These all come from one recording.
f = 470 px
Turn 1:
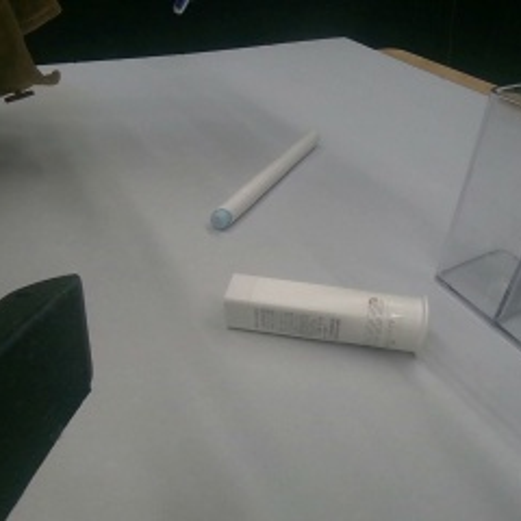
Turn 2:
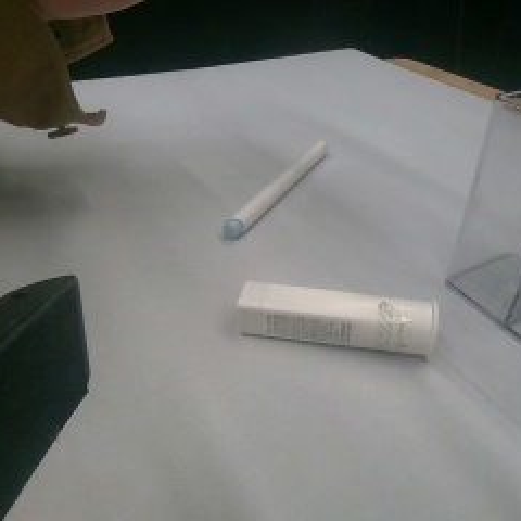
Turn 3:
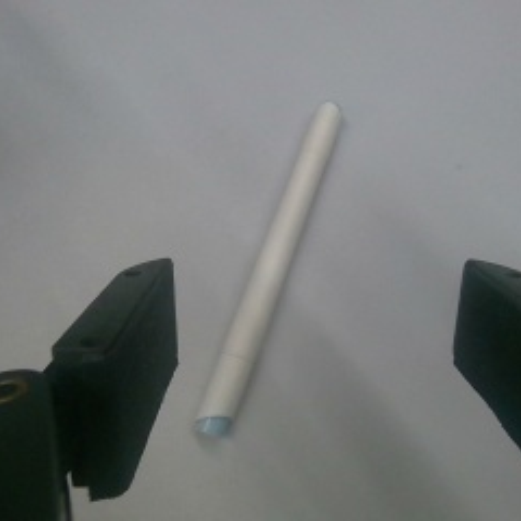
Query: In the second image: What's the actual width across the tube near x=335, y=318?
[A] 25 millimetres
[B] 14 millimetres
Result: A
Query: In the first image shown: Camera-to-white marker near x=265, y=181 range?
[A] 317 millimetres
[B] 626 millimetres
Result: A
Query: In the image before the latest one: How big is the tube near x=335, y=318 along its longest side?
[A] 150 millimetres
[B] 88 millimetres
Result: B
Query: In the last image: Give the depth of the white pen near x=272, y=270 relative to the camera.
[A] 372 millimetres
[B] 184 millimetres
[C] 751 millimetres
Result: B
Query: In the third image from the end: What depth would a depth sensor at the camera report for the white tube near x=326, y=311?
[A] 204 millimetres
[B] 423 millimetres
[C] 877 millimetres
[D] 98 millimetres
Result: A
